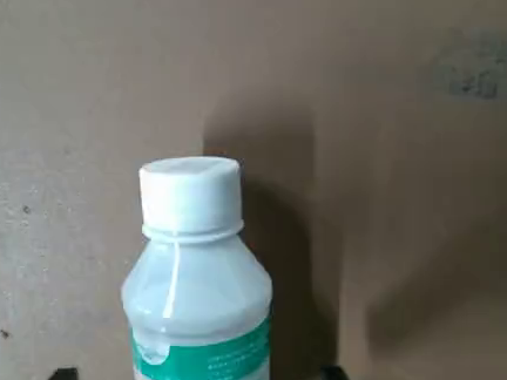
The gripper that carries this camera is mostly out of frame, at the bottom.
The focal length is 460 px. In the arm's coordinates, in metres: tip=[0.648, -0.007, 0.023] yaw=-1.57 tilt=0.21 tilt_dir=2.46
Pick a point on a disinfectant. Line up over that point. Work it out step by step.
Disinfectant: at (198, 332)
Spot straight below the gripper: (203, 375)
Offset right in the picture ≈ 0.004 m
Offset up in the picture ≈ 0.032 m
Picture right, in the arm's axes = (cos(yaw), sin(yaw)) = (cos(-1.57), sin(-1.57)) = (0.001, -1.000)
Picture up, in the arm's axes = (-sin(yaw), cos(yaw)) = (1.000, 0.001)
Move = offset right · picture right + offset up · picture up = 0.004 · (0.001, -1.000) + 0.032 · (1.000, 0.001) = (0.032, -0.004) m
Target = tip + move = (0.648, -0.007) + (0.032, -0.004) = (0.680, -0.011) m
Length of the move = √(0.032² + (-0.004)²) = 0.032 m
Lined up before the move (within 0.02 m)? 0.032 ≥ 0.02, so no
